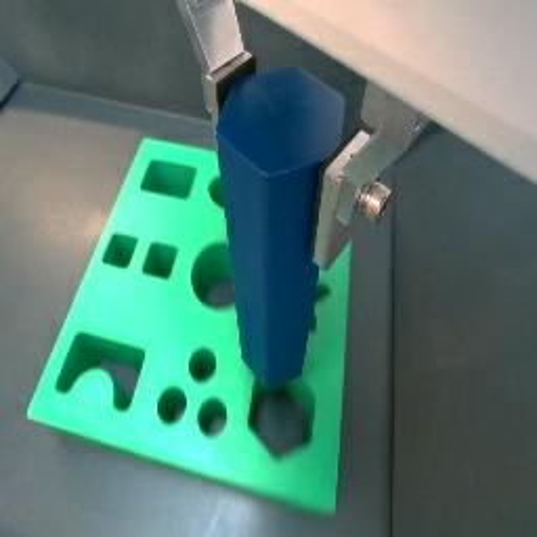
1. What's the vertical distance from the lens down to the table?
11.8 in
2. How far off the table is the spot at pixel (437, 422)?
1.4 in
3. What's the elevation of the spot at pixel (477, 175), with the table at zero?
3.0 in
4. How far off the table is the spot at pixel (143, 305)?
2.0 in
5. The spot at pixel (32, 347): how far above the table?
0.0 in
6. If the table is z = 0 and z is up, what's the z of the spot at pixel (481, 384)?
2.4 in
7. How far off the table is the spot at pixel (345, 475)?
0.0 in
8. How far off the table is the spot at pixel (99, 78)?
0.9 in
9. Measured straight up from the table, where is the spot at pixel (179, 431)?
2.0 in
